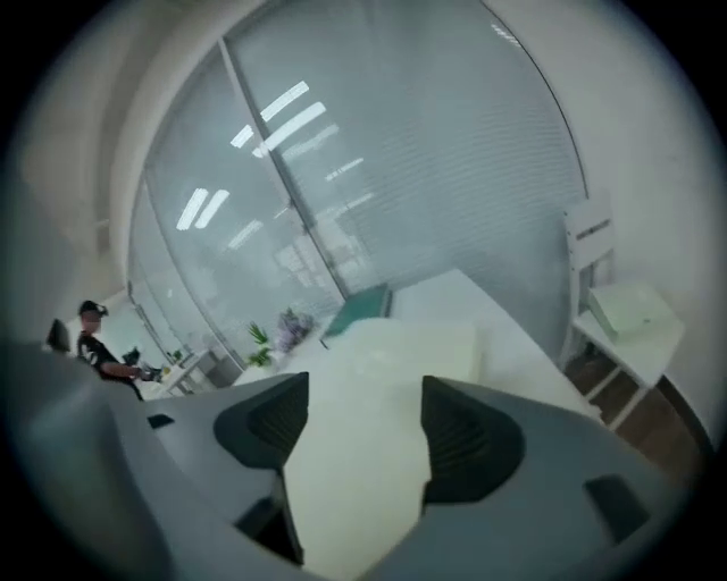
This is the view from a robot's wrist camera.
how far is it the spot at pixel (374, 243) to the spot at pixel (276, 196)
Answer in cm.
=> About 40 cm
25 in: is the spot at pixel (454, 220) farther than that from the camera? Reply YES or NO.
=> NO
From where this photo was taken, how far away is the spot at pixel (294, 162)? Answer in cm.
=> About 49 cm
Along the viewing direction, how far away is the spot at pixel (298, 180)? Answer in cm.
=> About 52 cm
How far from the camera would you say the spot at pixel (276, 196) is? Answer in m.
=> About 0.54 m
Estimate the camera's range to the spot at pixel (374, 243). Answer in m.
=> About 0.56 m
